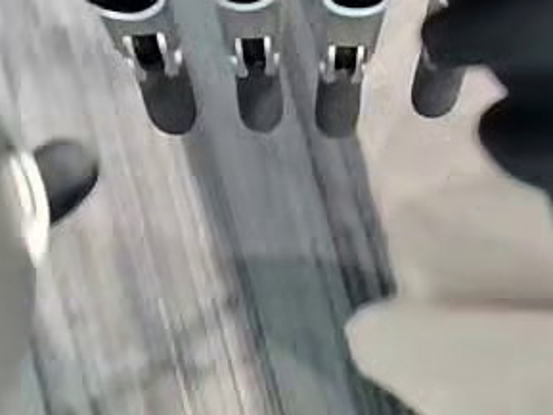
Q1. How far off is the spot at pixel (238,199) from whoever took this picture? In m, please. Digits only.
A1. 0.601

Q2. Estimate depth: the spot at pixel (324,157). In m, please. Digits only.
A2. 0.614

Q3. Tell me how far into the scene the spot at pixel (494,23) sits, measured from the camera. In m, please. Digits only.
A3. 0.062

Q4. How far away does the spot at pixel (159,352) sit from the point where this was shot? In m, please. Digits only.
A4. 0.588

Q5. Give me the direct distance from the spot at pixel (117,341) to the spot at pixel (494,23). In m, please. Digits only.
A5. 0.570

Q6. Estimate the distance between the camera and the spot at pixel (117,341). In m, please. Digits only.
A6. 0.581

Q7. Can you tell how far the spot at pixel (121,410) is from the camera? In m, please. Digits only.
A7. 0.582

